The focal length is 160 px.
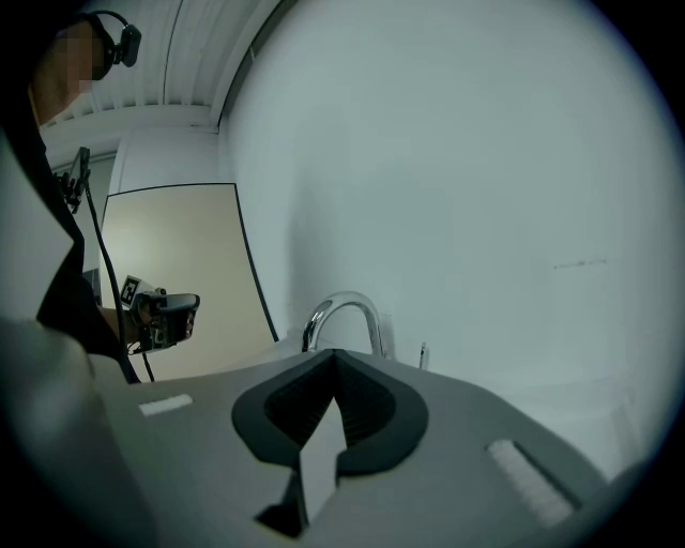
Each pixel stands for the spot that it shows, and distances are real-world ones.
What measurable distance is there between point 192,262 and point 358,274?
91.6 cm

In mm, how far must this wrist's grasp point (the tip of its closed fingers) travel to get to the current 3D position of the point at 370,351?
336

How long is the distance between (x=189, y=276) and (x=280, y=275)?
54.8 centimetres

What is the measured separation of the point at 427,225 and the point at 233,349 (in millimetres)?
998

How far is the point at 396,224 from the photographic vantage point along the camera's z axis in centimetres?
29.1

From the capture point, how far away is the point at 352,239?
1.219 ft

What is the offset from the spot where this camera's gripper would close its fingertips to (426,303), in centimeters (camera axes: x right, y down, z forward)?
(17.0, 0.9, 17.1)

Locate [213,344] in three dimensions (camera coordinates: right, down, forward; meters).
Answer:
(-0.654, 0.385, 0.674)

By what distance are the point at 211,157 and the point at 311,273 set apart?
1.709m

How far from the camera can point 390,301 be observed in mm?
332

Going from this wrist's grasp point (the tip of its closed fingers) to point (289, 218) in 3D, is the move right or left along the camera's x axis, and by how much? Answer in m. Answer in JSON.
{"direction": "left", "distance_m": 0.169}

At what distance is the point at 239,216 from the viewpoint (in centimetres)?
95.5

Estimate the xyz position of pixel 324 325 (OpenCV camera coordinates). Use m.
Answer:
(-0.048, 0.183, 0.514)

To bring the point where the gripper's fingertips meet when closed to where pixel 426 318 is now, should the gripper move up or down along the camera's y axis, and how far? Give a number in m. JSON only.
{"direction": "down", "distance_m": 0.039}

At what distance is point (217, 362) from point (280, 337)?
1.220ft

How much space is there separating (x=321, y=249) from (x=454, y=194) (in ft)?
1.129

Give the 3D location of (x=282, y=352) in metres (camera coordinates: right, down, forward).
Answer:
(-0.227, 0.326, 0.581)

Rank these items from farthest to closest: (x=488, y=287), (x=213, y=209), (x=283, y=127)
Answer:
(x=213, y=209)
(x=283, y=127)
(x=488, y=287)

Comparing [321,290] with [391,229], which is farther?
[321,290]

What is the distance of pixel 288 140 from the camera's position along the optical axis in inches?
18.63

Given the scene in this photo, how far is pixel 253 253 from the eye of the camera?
903mm

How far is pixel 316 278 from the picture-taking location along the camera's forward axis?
0.499 meters

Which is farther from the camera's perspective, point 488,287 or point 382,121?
point 382,121

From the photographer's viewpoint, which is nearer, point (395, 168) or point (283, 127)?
point (395, 168)

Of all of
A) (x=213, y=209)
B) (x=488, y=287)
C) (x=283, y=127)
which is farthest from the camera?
(x=213, y=209)

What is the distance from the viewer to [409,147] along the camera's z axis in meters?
0.236

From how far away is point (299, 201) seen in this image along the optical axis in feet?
1.600
